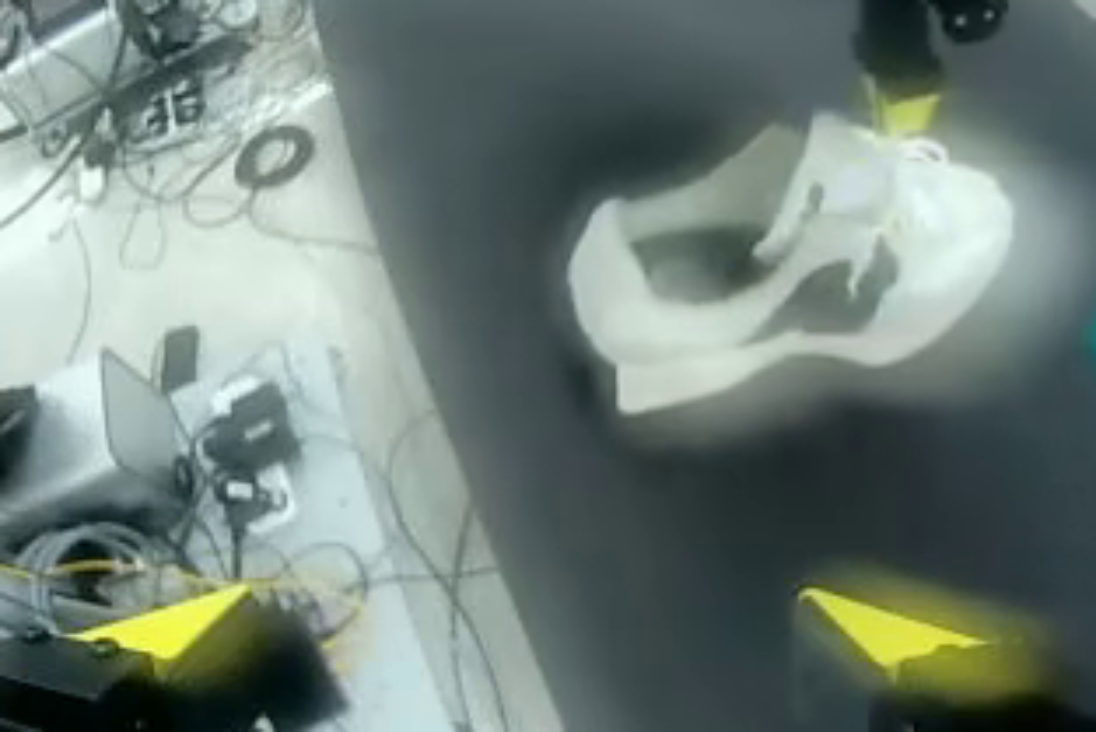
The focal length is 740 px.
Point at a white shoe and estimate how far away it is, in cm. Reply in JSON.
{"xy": [845, 239], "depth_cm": 34.3}
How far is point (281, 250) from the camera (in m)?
1.483
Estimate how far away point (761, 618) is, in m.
0.351
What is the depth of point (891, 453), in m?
0.380
